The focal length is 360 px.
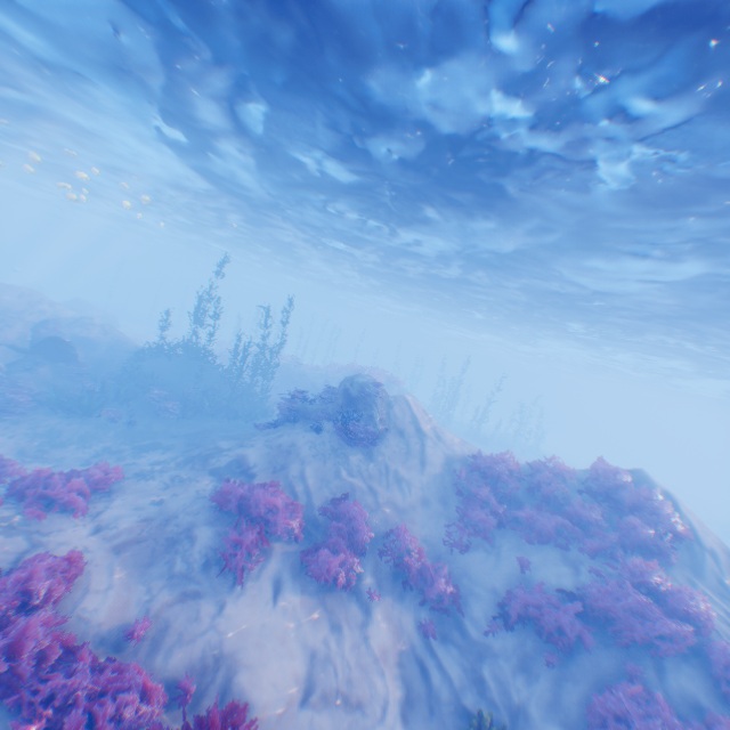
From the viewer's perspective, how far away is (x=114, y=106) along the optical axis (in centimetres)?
1565

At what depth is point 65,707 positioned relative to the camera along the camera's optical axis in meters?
5.28

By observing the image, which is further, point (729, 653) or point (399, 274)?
point (399, 274)

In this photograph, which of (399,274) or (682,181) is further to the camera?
(399,274)

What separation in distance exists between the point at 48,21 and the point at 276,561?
17.3 meters

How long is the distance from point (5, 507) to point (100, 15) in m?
13.3

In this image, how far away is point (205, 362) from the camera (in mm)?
22281

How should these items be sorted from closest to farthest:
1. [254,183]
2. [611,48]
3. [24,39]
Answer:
[611,48]
[24,39]
[254,183]

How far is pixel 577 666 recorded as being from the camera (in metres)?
8.35

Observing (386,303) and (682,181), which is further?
(386,303)

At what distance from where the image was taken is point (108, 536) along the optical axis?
895 cm

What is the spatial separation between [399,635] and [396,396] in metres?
9.02

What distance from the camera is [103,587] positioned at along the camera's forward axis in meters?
7.48

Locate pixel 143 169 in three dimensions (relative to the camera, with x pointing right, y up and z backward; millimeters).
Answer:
(-14189, 12511, -23344)

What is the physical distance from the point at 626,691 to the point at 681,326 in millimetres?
21687

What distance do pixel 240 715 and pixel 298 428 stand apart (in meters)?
9.56

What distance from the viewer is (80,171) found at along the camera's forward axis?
29.0m

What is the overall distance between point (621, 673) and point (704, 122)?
39.7 feet

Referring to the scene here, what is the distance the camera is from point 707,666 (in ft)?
26.4

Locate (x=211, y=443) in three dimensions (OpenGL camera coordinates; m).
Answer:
(-6.33, -3.22, -15.05)

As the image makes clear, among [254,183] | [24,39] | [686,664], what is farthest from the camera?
[254,183]

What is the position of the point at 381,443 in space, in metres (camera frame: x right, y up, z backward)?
(0.64, -3.01, -14.08)

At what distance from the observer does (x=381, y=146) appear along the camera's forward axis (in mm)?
12453
